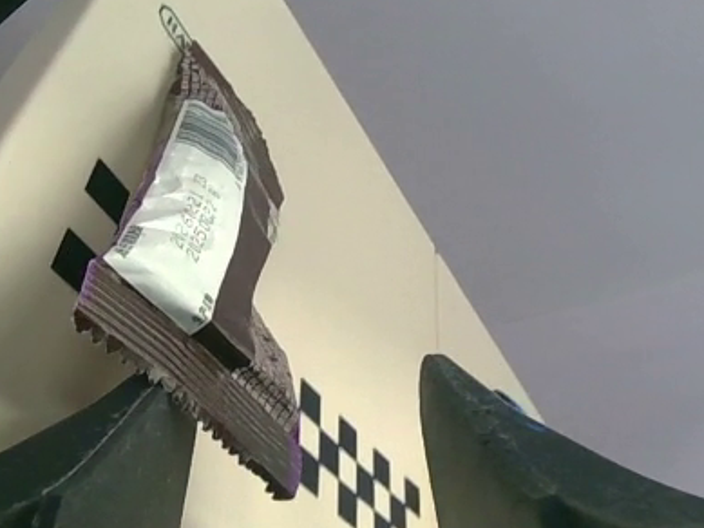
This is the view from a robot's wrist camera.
the surface at (509, 93) range from camera: 21.7in
the surface at (701, 328) distance from viewpoint: 30.2in
the surface at (529, 440) camera range: 3.8in
lens-to-surface at (133, 226) distance: 5.4in
